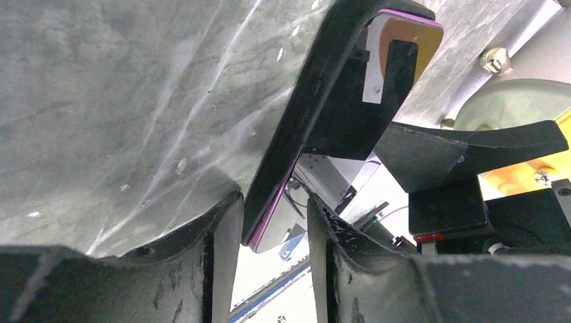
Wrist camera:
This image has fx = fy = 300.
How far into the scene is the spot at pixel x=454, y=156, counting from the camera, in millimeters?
194 mm or so.
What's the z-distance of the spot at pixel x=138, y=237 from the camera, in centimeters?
11.9 cm from the camera.
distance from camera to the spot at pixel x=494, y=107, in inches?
Somewhere near 13.1 in.
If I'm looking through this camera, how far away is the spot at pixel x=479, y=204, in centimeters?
19.1 cm, roughly.
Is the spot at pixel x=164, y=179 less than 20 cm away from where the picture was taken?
Yes.
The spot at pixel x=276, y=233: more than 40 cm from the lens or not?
No.
